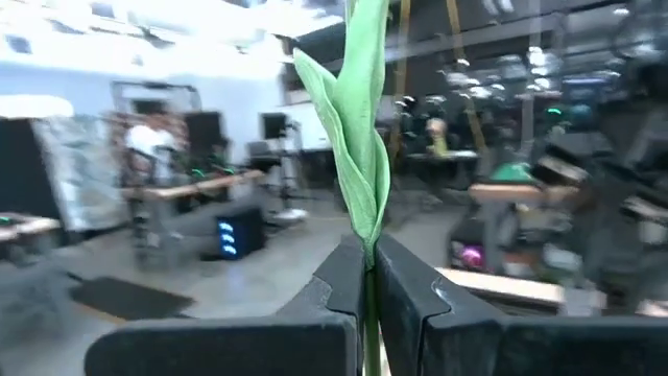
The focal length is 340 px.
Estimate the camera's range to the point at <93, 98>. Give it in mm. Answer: 3767 mm
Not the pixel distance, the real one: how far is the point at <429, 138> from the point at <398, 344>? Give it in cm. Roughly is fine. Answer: 444 cm
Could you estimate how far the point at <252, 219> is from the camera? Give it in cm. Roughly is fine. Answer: 362 cm
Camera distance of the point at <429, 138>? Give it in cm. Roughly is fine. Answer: 430 cm
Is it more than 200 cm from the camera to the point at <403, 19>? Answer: yes
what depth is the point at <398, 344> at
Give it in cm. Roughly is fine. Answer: 7 cm
